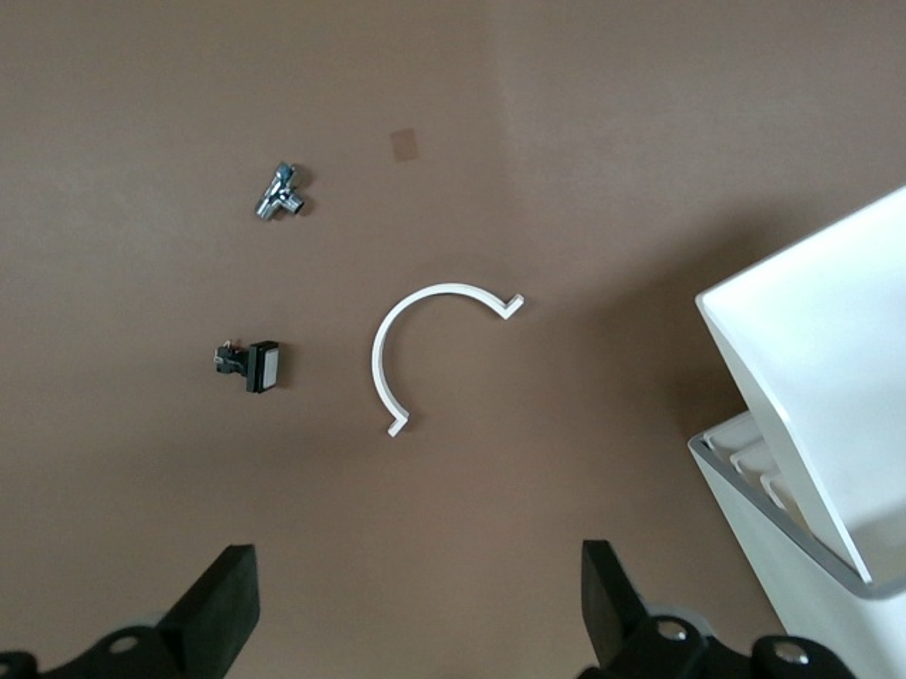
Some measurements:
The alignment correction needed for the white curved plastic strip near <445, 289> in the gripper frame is 3 mm to the left and 85 mm up.
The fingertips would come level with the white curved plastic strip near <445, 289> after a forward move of 411 mm.
